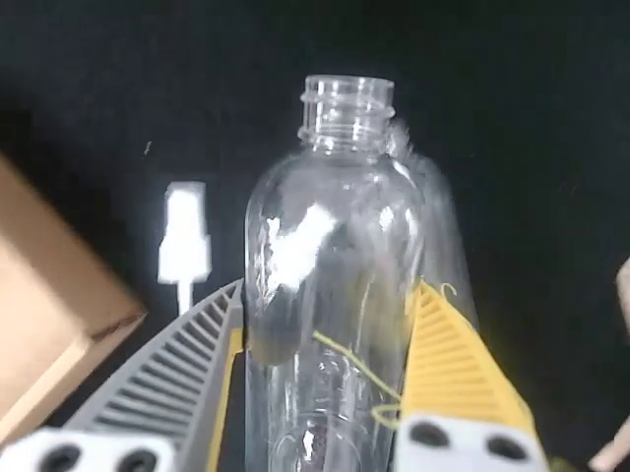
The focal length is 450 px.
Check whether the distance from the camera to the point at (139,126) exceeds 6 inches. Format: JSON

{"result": true}

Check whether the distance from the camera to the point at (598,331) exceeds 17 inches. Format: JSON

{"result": false}

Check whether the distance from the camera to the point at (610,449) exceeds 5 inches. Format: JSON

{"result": true}

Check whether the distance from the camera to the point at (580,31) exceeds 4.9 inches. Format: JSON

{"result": true}

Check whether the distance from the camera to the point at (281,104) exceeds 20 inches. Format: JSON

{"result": false}

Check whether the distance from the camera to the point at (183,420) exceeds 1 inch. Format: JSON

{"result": true}

